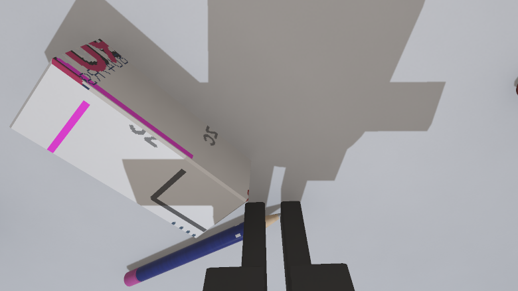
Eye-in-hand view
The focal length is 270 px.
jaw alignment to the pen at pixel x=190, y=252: Left: 41mm, down: 28mm
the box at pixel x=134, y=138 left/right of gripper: Left
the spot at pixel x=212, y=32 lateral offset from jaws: Left: 20mm
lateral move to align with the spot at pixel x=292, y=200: Right: 9mm
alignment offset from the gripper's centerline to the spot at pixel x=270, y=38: Left: 1mm, up: 74mm
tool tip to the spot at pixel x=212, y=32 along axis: 6mm
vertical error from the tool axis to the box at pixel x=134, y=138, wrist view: Up: 51mm
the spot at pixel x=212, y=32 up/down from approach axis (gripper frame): Up: 76mm
